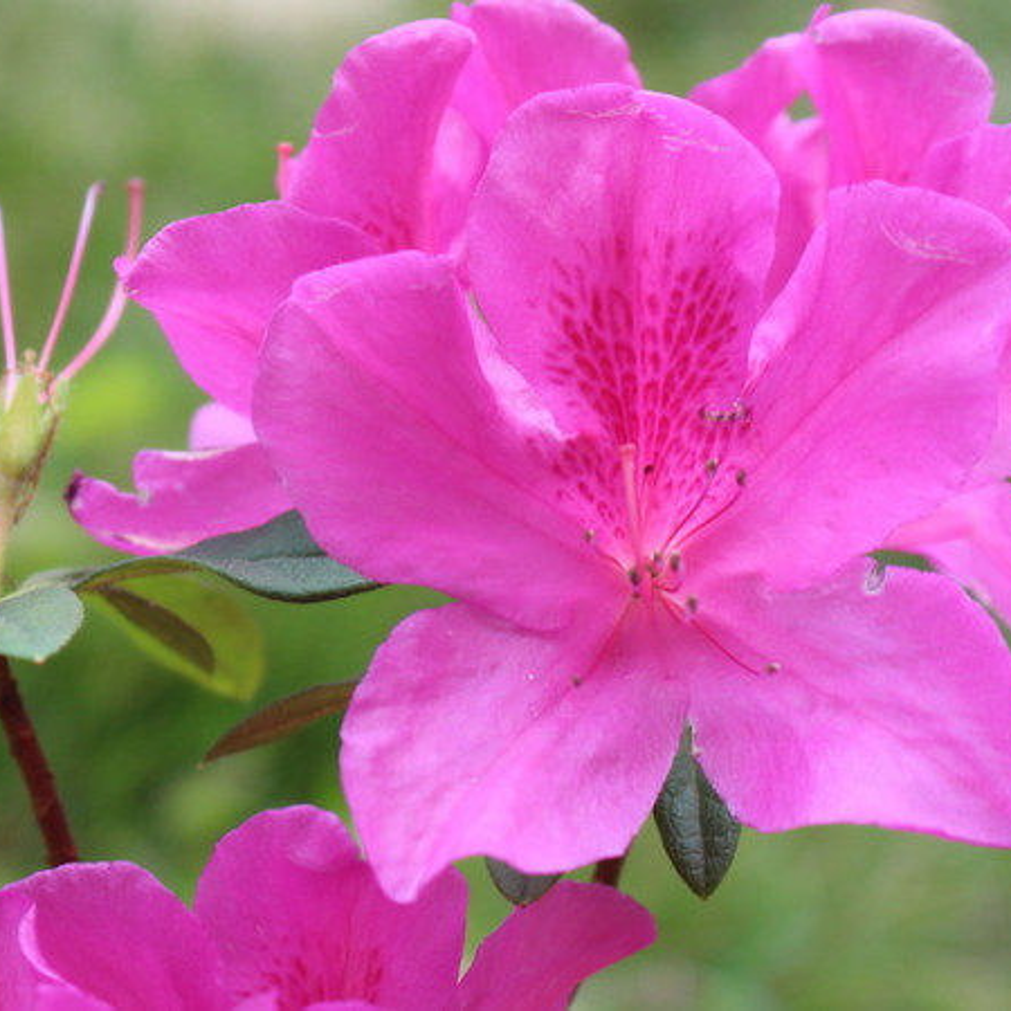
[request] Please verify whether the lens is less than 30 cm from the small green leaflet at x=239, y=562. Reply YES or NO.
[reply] YES
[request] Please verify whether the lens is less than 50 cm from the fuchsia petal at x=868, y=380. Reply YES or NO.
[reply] YES
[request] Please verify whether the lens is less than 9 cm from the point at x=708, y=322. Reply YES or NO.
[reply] NO
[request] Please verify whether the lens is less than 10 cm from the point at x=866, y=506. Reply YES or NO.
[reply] NO
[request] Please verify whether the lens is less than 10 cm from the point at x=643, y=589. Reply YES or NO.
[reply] NO
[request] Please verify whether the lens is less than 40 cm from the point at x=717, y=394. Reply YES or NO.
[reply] YES
